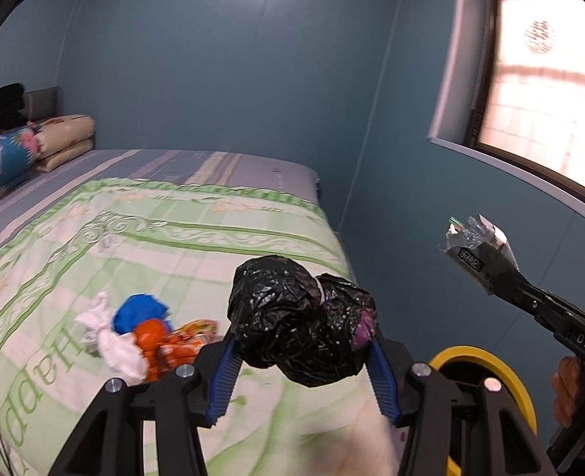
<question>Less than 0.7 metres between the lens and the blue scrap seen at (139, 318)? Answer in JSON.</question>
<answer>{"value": true}</answer>
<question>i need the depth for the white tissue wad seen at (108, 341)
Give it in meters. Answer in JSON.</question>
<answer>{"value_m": 0.232}</answer>
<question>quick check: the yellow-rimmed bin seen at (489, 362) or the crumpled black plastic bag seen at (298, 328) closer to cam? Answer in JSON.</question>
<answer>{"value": "crumpled black plastic bag"}</answer>
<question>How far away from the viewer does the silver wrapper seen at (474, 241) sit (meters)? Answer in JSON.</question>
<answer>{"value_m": 0.155}</answer>
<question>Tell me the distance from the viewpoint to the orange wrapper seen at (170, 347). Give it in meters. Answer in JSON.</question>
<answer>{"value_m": 0.222}</answer>
